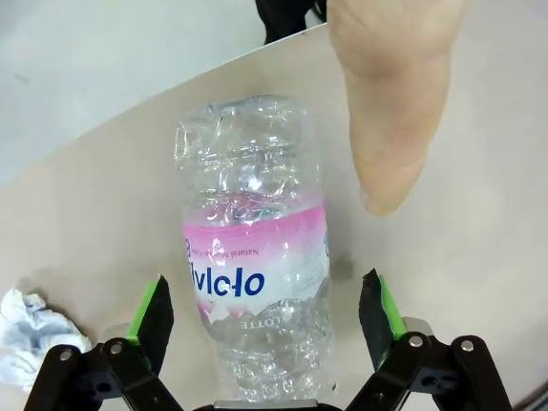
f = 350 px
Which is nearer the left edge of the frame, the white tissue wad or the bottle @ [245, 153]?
The white tissue wad.
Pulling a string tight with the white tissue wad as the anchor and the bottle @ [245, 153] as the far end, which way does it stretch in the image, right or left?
Right.
